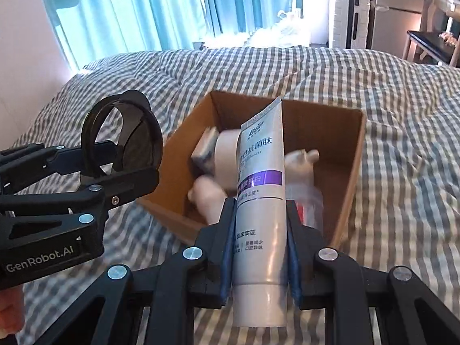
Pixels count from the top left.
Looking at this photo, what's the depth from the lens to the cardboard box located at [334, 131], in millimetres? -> 310mm.
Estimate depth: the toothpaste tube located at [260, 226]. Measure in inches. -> 3.6in.
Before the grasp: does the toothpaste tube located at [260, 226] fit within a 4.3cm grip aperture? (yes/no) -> Yes.
